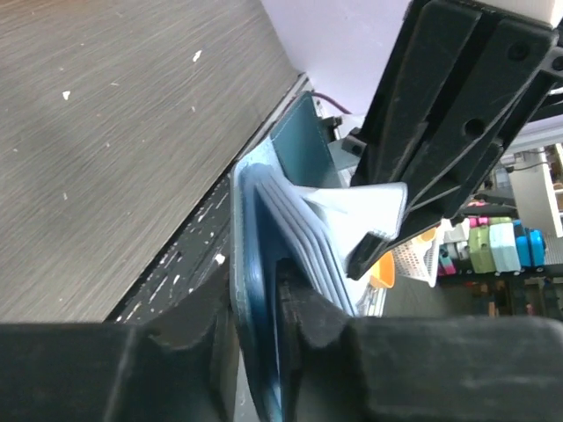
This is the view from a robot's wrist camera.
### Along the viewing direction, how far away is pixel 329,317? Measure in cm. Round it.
The camera is 8 centimetres from pixel 329,317.

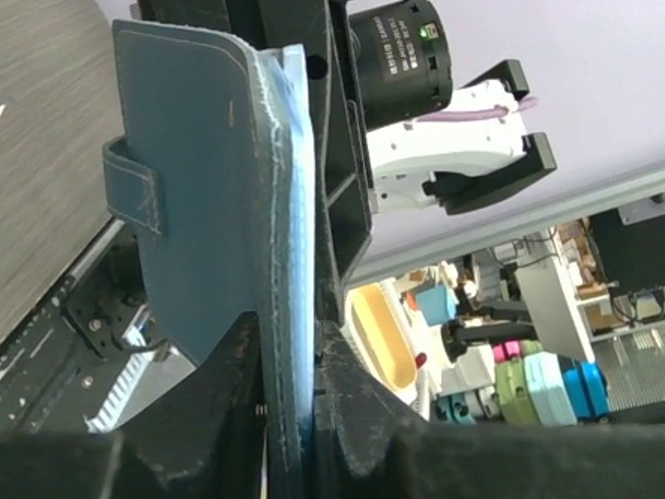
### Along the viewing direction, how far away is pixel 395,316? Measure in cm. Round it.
The camera is 115 centimetres from pixel 395,316.

